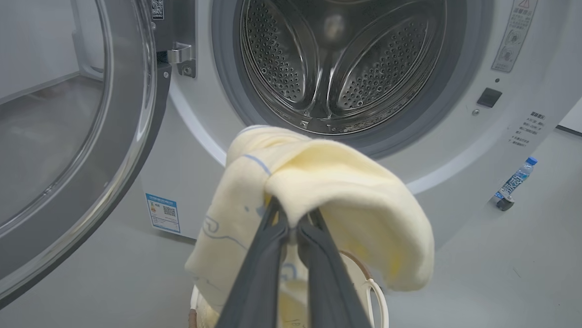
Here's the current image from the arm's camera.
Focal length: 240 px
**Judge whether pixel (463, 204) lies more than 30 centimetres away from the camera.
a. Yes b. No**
a.

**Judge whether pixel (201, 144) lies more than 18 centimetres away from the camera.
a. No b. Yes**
b.

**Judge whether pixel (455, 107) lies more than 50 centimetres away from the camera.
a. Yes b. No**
b.

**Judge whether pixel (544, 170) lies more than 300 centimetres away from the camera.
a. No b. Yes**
a.

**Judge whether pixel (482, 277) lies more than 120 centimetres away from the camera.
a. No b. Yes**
a.

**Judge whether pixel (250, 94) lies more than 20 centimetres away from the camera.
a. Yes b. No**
a.

